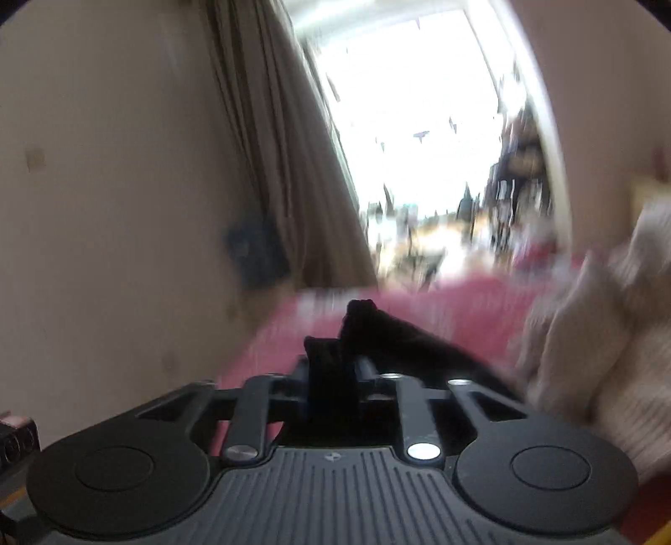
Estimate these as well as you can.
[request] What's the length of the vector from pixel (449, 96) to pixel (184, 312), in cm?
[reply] 291.2 centimeters
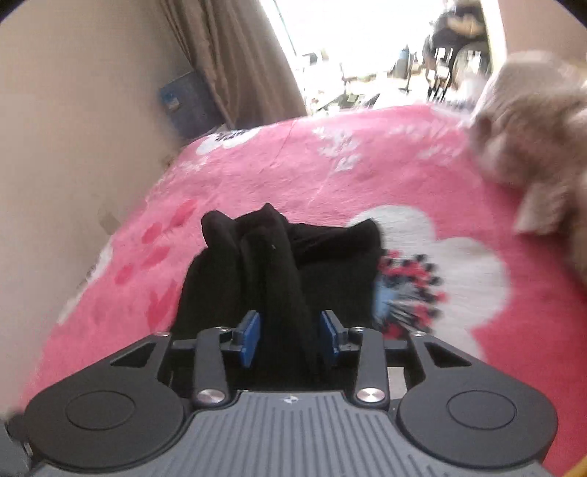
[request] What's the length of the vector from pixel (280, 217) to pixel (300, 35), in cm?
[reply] 225.1 centimeters
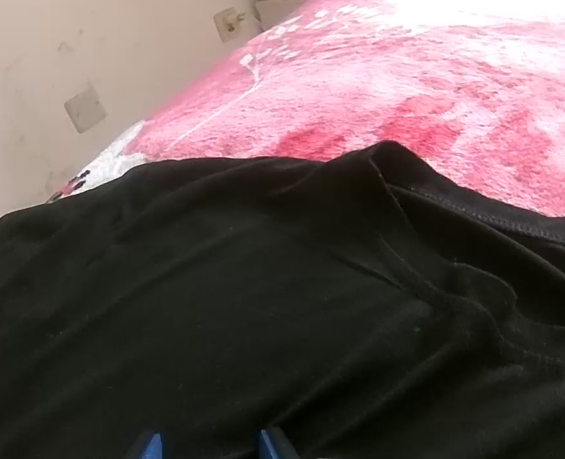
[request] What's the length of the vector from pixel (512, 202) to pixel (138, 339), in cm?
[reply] 18.6 centimeters
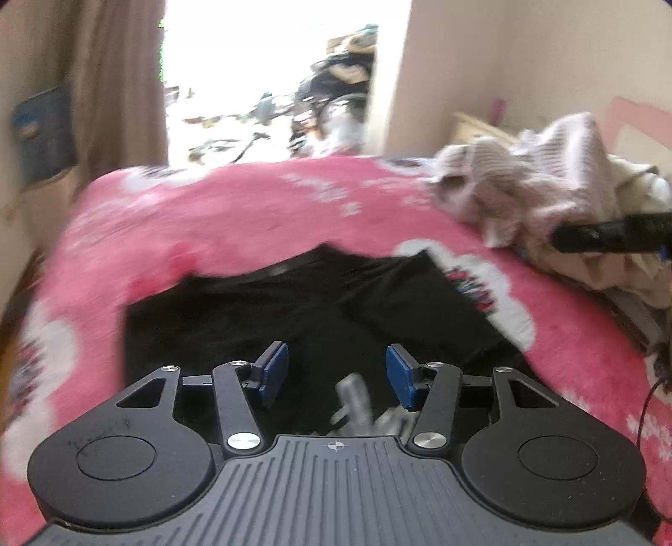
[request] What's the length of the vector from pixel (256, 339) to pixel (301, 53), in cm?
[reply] 285.4 centimeters
